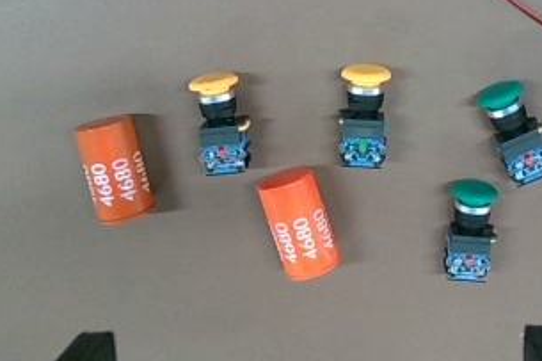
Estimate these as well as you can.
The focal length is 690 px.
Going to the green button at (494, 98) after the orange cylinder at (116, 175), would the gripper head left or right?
right
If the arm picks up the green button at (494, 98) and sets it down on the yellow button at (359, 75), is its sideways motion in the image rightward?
no
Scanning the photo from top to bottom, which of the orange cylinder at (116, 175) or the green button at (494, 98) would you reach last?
the orange cylinder
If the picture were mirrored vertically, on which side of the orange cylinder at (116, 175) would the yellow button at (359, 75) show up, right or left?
right
